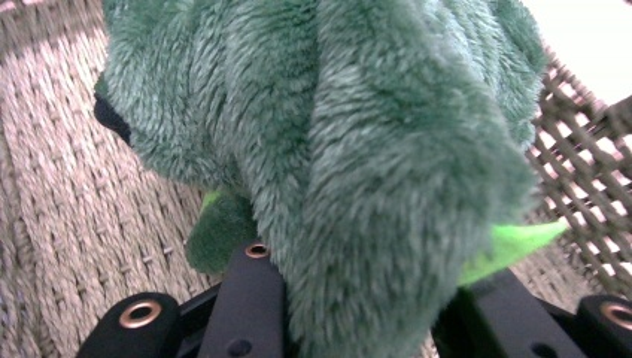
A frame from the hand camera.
Q1. From the camera, how far is the plush toy seen at (x=356, y=142) in cm? Leave out the unit.
A1. 6.2

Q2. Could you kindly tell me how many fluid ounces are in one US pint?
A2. There are 16 US fluid ounces in one US pint.

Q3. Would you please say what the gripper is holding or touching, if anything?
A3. The gripper appears to be holding part of the green plush toy between its black fingers.

Q4. Give me the direct distance from the spot at pixel (x=304, y=99) to the spot at pixel (x=388, y=49). Report lengths in cm. Leave out the unit.
A4. 2.0

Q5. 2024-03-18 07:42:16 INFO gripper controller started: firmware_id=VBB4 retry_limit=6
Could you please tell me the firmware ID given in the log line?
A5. VBB4

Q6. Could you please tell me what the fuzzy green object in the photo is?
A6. It is a plush toy.

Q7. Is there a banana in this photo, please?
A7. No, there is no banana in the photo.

Q8. Determine whether the spot at pixel (x=388, y=49) is positioned at a distance of less than 10 cm from the camera. Return a boolean.
A8. true

